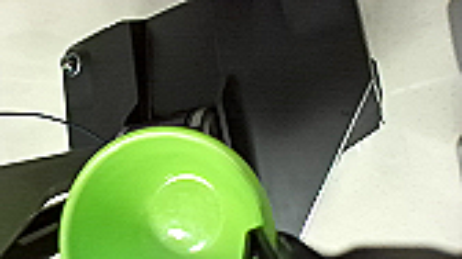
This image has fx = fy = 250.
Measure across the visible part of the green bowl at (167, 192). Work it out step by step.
True span ≈ 12.5 cm
Opposite edges: (70, 192), (265, 192)
Span in pixels = 265 - 70 = 195 px
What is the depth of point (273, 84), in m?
0.400
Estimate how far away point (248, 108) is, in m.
0.409
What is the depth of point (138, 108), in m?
0.512
